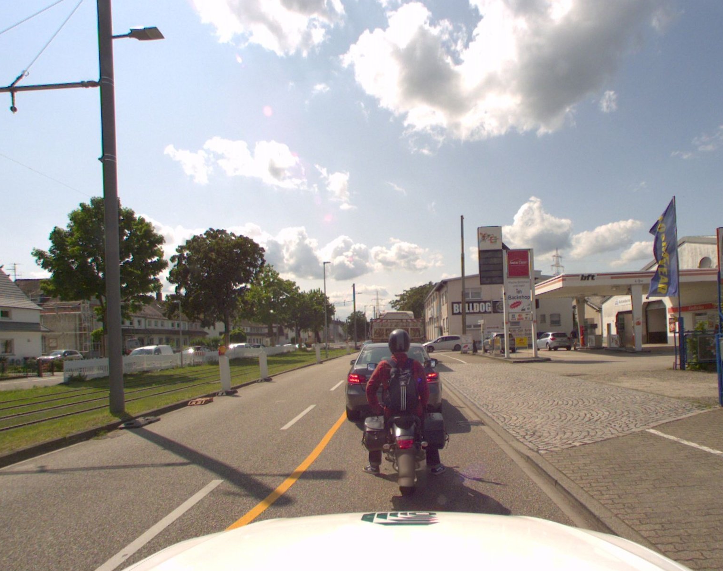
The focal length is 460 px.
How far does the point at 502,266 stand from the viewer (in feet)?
82.8

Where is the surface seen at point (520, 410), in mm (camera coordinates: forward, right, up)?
(8663, 3149, -2433)

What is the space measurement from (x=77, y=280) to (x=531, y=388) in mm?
22296

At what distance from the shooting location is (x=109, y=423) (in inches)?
359

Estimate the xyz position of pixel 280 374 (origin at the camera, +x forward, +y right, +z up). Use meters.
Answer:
(22.14, -3.85, -4.29)

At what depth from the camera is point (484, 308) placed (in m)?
48.8

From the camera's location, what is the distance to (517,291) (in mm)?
25186

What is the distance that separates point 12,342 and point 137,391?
1318 inches

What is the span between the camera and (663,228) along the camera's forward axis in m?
16.4

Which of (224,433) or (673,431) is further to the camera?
(224,433)

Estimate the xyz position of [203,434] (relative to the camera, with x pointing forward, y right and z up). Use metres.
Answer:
(7.84, -2.69, -2.54)

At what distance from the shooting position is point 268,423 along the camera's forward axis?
861cm

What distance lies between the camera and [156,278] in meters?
27.1

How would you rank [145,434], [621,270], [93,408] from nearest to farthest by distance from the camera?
[145,434] < [93,408] < [621,270]

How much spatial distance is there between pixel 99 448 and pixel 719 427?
30.7 ft

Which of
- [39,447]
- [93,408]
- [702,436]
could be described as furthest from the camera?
[93,408]

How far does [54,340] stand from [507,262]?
157 ft

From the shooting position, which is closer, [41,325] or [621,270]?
[621,270]

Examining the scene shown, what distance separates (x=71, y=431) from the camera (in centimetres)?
833

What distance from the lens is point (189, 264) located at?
43.4 metres

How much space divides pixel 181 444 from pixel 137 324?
203 ft

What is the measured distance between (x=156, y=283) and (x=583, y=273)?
25.2m
